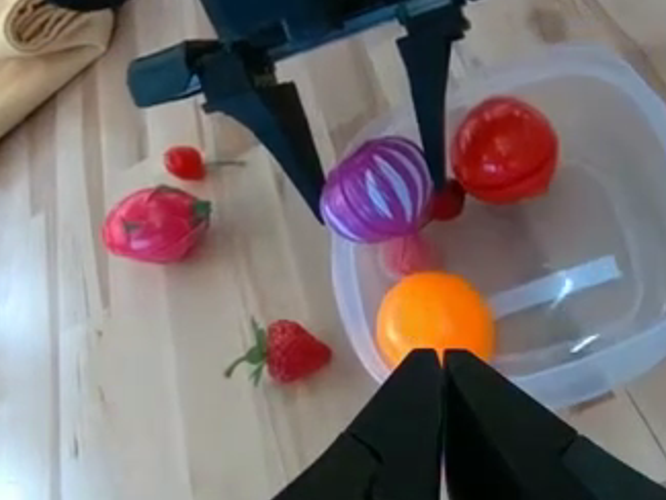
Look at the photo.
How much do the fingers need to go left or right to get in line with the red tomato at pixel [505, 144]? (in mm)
41 to the right
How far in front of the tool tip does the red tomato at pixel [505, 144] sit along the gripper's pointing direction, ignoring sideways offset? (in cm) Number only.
20.5
